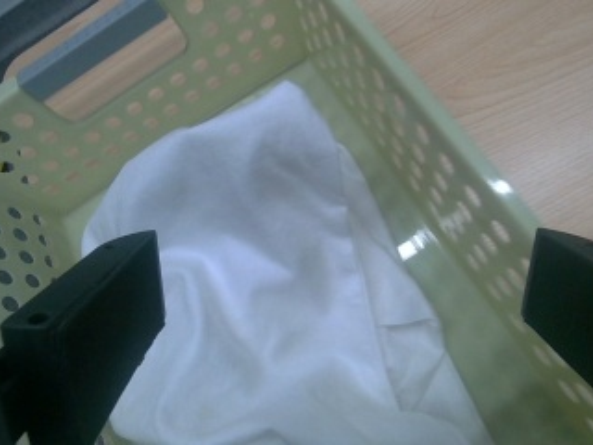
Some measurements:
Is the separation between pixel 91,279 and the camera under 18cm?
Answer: Yes
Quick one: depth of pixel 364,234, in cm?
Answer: 20.1cm, roughly.
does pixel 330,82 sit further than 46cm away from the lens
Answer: No
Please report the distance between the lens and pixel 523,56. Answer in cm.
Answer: That's 22.1cm.
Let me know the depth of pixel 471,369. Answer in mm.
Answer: It's 185mm away.
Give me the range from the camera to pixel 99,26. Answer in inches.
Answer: Its depth is about 7.4in.
